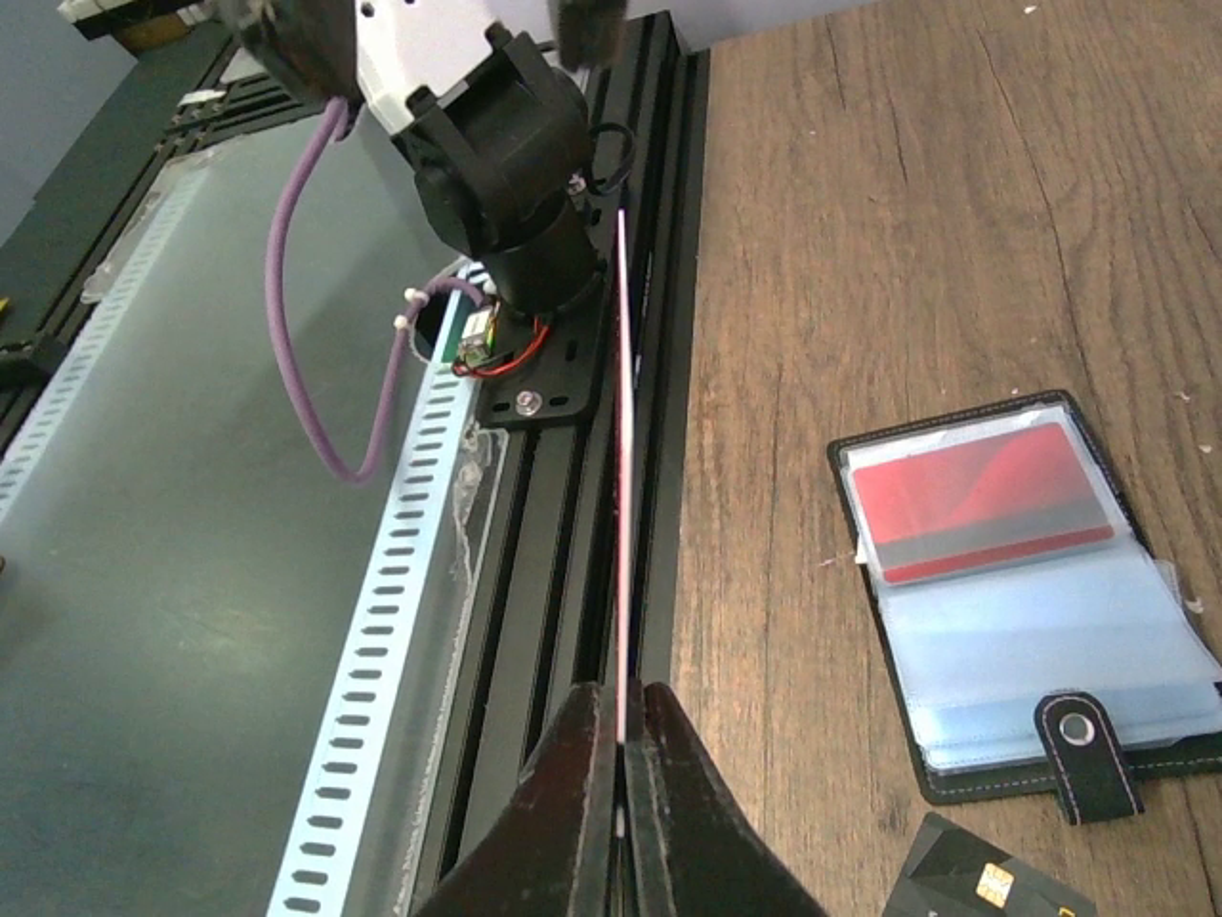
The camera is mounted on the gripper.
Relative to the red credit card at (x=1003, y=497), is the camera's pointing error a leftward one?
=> Yes
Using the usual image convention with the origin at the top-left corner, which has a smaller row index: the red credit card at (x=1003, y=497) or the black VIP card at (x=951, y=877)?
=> The red credit card
